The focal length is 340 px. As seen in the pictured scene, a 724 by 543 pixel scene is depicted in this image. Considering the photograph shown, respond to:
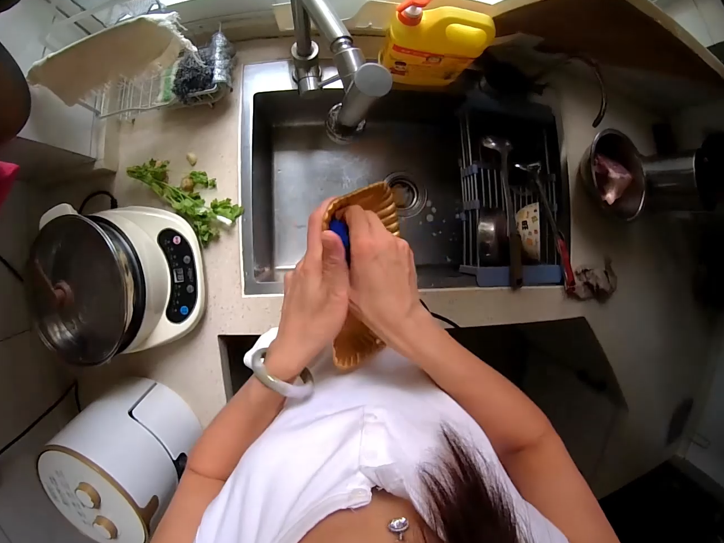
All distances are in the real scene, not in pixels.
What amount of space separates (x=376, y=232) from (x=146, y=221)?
1.389 ft

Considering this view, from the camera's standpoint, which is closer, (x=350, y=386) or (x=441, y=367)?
(x=441, y=367)

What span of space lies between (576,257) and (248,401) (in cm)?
70.9

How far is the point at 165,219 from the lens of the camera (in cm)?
51.1

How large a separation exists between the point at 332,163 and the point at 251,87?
28.6cm

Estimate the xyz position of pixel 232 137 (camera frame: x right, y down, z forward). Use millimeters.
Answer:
(-230, -247, 559)

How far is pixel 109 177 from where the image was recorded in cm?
50.2

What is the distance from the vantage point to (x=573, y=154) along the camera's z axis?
2.076ft

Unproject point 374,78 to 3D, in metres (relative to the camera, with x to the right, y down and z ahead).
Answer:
(0.011, -0.135, 0.213)

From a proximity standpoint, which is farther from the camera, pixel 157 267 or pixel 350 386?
pixel 157 267

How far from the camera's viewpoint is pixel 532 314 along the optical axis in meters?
0.675

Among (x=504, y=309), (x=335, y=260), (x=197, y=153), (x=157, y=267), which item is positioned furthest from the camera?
(x=504, y=309)

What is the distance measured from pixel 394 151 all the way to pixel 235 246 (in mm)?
577

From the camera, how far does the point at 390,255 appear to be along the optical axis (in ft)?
1.018

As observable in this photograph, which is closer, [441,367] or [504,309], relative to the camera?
[441,367]

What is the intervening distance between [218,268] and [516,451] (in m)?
0.538

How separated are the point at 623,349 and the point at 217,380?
1.014 m

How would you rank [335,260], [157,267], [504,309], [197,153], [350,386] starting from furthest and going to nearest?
[504,309] > [197,153] > [157,267] > [350,386] > [335,260]

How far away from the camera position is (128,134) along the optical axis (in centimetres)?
52.4

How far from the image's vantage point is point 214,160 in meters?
0.556

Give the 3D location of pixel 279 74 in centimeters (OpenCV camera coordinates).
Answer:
(-14.7, -37.3, 55.5)

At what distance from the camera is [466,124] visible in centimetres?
63.8

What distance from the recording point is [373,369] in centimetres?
39.5
